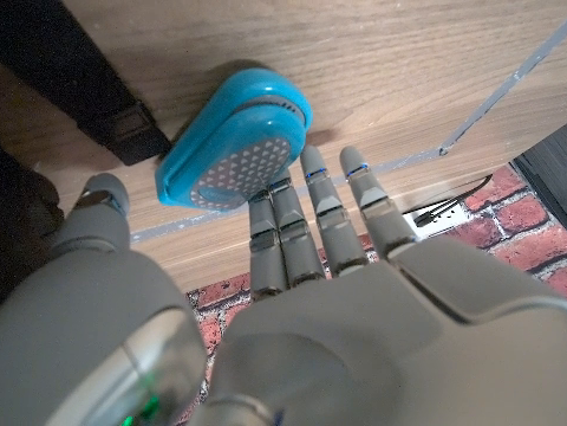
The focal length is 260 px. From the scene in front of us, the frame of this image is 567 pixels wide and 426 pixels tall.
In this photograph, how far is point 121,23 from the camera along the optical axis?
0.09 m

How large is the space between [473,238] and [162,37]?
0.64 meters

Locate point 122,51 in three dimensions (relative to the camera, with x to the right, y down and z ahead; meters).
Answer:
(-0.059, -0.054, 0.095)

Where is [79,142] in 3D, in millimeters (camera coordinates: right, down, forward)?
(-96, -30, 121)

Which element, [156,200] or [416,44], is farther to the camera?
[156,200]

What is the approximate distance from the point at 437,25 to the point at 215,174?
0.431 ft

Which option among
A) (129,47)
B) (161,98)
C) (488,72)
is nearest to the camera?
(129,47)

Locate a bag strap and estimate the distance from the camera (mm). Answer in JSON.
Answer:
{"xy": [77, 82], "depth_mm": 98}

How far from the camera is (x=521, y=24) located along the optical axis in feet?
0.53

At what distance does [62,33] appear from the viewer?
0.275ft

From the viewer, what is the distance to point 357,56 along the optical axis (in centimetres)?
13.7

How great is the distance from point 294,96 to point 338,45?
0.114 ft

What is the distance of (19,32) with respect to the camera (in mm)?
80

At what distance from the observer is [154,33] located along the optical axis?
94 mm

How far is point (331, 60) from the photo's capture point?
0.13 m

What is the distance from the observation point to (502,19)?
0.15m

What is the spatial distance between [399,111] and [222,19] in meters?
0.14

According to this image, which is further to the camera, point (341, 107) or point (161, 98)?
point (341, 107)

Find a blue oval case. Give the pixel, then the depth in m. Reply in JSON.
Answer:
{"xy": [236, 141], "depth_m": 0.115}
